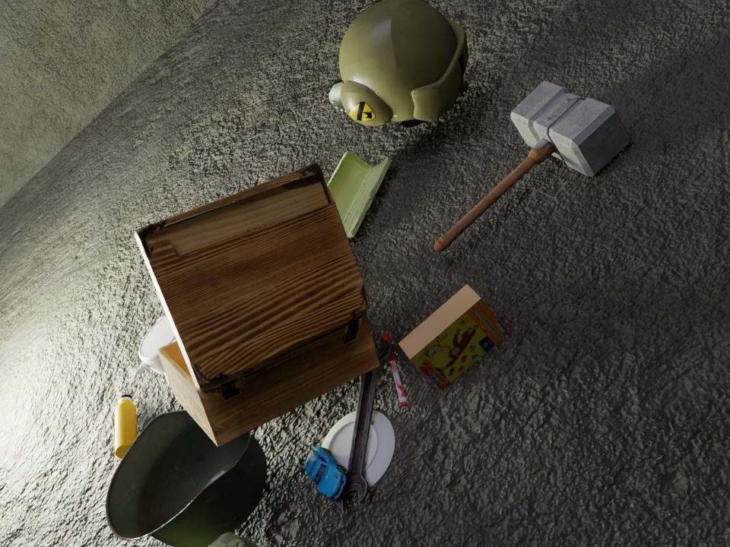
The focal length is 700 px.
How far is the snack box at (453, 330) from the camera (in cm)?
97.7
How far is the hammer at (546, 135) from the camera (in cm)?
109.0
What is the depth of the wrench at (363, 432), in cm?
103.1
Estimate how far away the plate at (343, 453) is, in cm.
102.5
